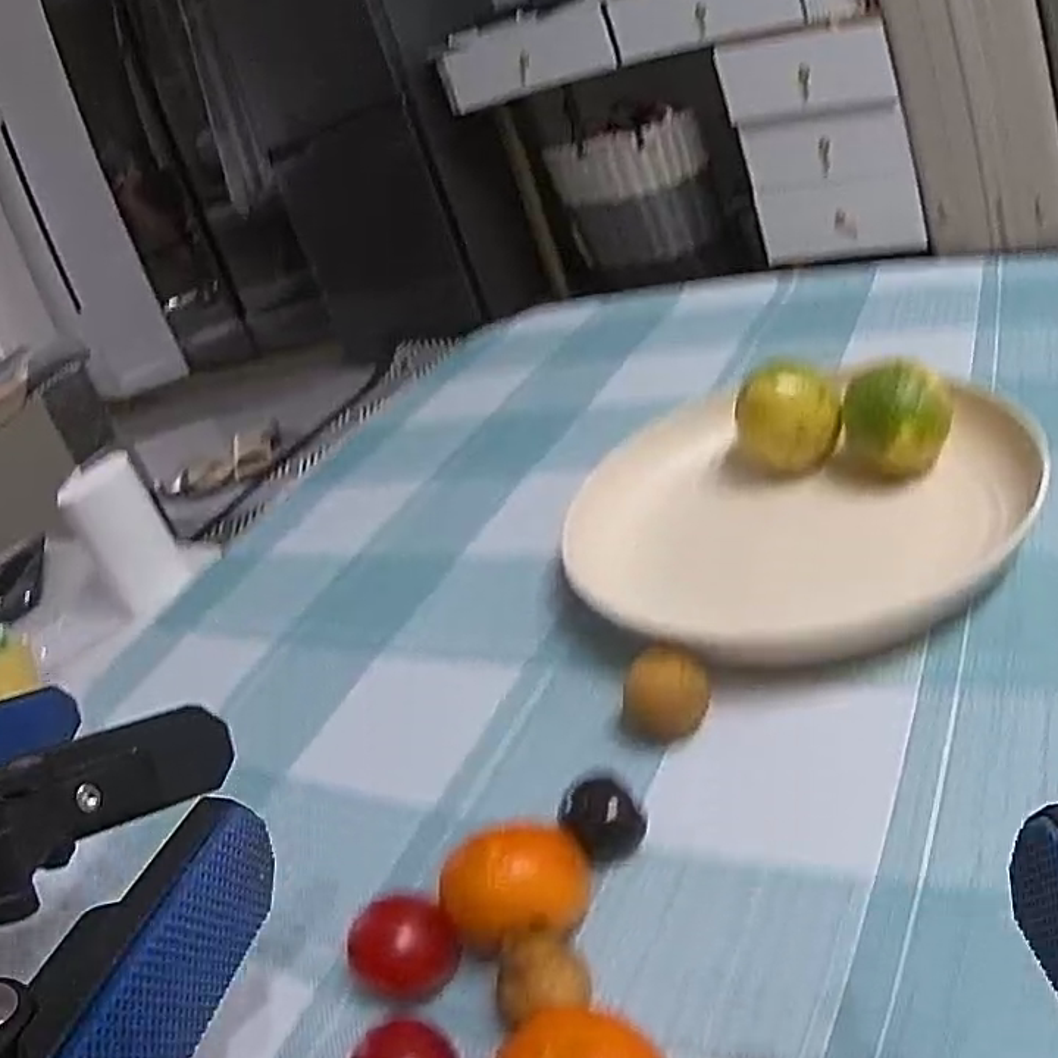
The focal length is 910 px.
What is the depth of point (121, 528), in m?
0.685
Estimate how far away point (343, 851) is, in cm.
29.7
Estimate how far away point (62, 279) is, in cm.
298.1
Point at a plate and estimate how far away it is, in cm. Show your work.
Pixel: (685, 545)
Endpoints: (564, 535), (1037, 520)
Span in the image = √((1037 - 564)² + (535 - 520)²) = 473 px
Real span ≈ 19.5 cm
Distance from the camera = focal length × real span / span in the image = 910 × 19.5 / 473 = 37.5 cm
